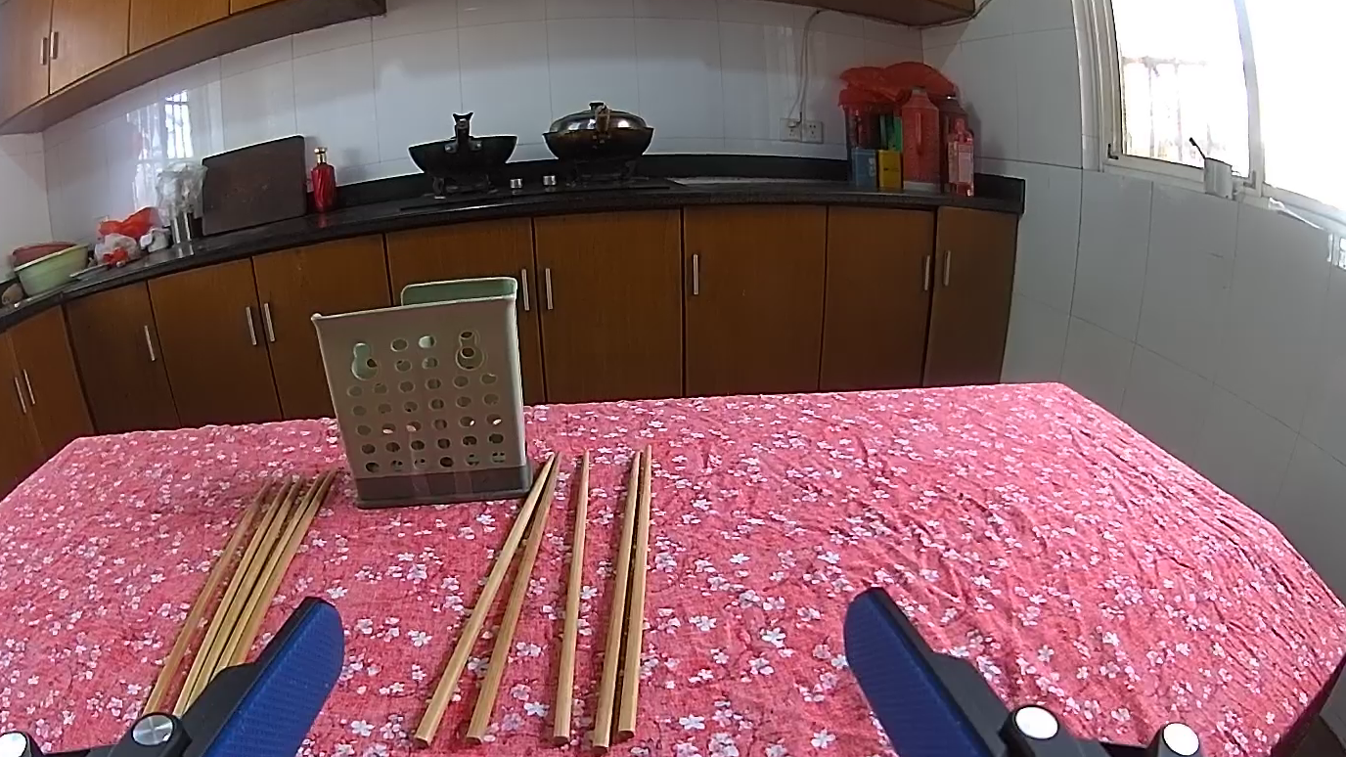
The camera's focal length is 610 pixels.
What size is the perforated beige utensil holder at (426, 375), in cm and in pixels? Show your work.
Actual span ≈ 15.7 cm
Edges: (413, 284), (430, 502)
Span in pixels = sqrt((430 - 413)^2 + (502 - 284)^2) = 219 px
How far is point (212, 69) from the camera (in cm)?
160.7
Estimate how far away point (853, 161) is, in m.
1.853
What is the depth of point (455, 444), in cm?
40.6
